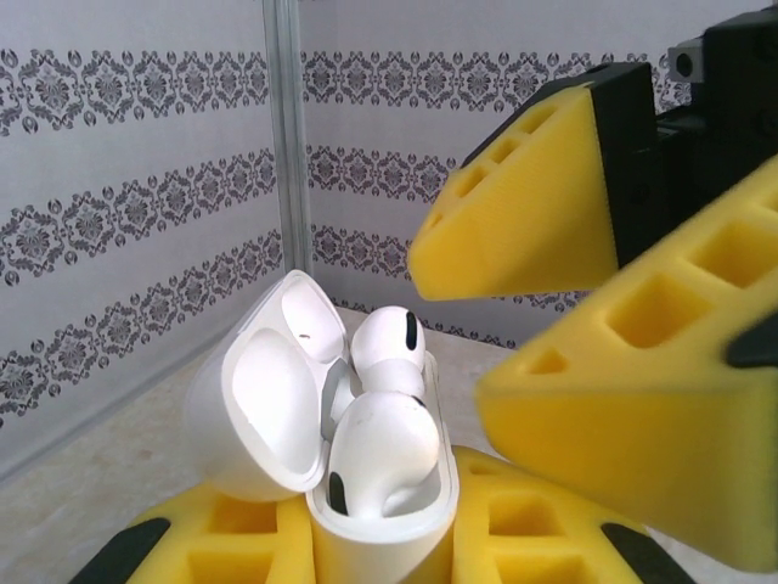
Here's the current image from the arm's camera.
the charging case seen at (263, 396) distance from lens ... 6.7 centimeters
breadth of the white earbud seen at (387, 438) ... 1.5 centimeters
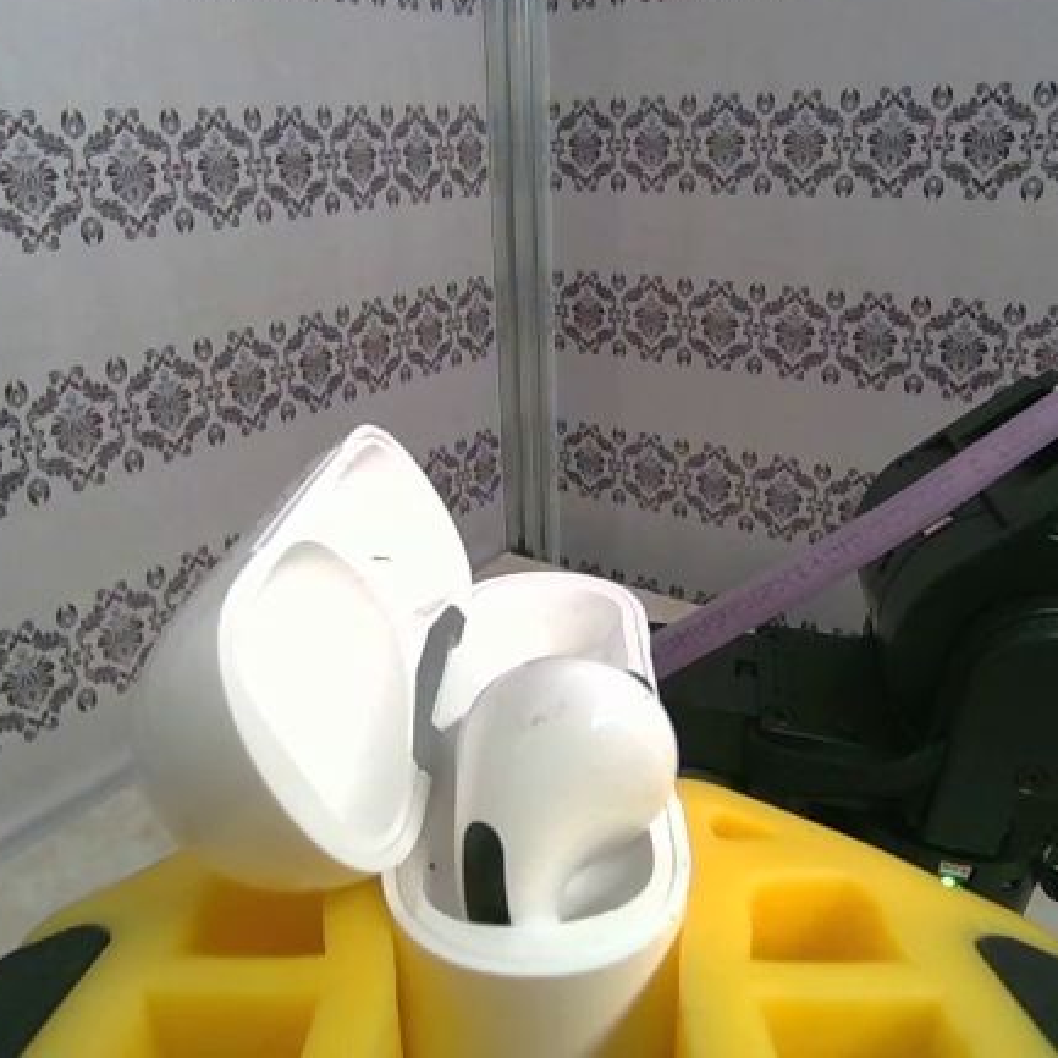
the white earbud seen at (568, 758) distance from lens ... 6.3 centimeters
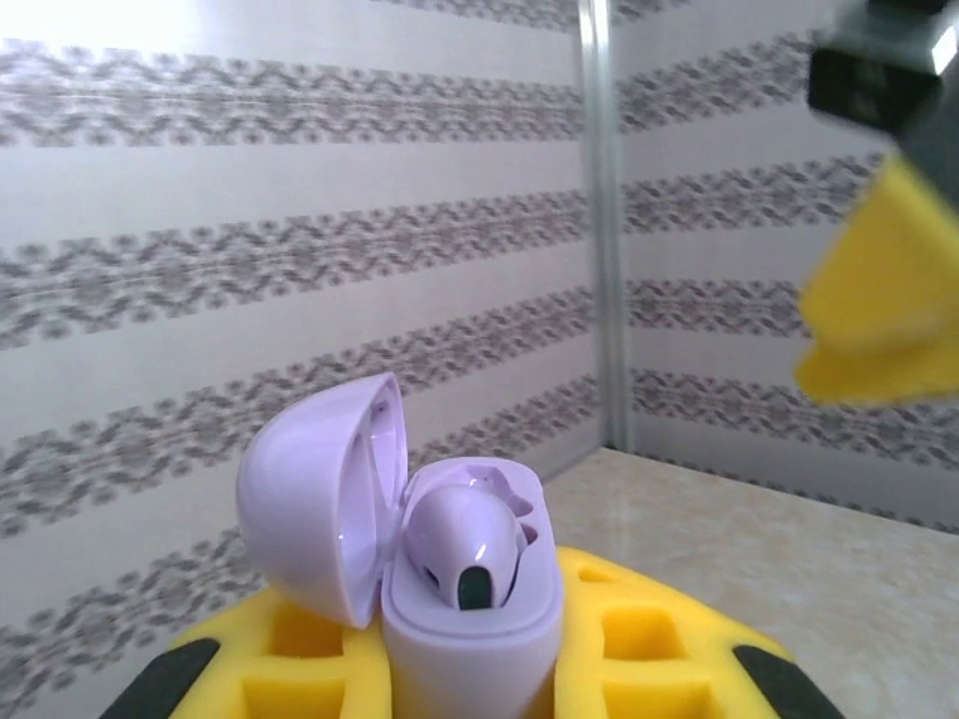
the seated earbud seen at (465, 538) distance from lens ... 6.5 centimeters
